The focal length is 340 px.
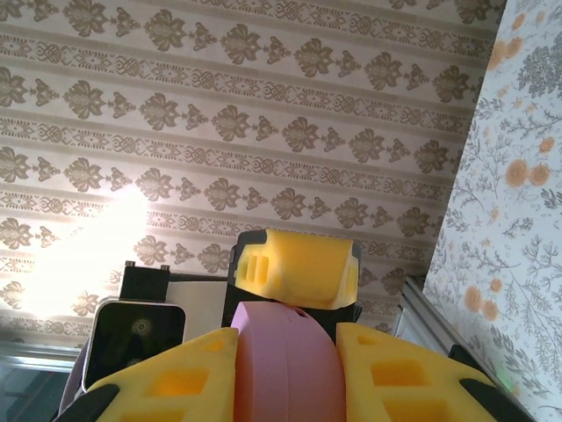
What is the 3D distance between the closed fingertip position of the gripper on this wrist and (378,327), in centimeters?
77.7

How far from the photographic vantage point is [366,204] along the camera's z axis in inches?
28.24

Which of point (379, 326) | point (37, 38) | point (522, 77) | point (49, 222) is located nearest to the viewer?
point (522, 77)

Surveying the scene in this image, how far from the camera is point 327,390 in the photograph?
2.72 inches

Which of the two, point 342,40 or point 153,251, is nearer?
point 342,40

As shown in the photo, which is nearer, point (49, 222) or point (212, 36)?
point (212, 36)

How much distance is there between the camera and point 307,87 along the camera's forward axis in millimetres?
647

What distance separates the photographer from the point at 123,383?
0.207 ft

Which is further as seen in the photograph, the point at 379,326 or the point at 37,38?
the point at 379,326

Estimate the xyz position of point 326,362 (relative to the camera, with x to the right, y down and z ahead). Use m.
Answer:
(0.009, 0.032, 0.073)

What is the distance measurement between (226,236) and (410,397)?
675 millimetres

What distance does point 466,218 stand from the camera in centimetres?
58.2

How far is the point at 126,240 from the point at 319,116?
0.47 metres

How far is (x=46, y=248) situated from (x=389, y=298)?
29.39 inches

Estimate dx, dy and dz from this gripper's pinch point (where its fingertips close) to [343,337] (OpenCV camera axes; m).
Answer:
(0.013, -0.006, -0.012)

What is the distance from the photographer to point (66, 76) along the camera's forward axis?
0.61 metres

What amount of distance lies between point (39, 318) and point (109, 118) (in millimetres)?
477

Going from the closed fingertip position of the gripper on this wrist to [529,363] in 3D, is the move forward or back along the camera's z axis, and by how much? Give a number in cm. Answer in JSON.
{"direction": "forward", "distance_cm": 32.6}

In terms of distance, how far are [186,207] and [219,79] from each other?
25.8 cm

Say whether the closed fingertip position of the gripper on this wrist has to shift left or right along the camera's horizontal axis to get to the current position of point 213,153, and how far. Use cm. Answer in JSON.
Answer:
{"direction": "left", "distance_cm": 13.7}

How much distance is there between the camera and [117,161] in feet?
2.17

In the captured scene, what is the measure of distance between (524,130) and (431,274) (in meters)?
0.31

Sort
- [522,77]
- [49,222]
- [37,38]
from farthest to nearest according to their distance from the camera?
[49,222] → [37,38] → [522,77]

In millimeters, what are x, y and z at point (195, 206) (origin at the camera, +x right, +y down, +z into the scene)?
(-179, -9, 696)

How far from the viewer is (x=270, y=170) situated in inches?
27.05

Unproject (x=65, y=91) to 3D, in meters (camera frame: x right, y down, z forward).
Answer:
(-0.399, -0.217, 0.620)

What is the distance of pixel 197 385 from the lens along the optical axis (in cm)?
7.0
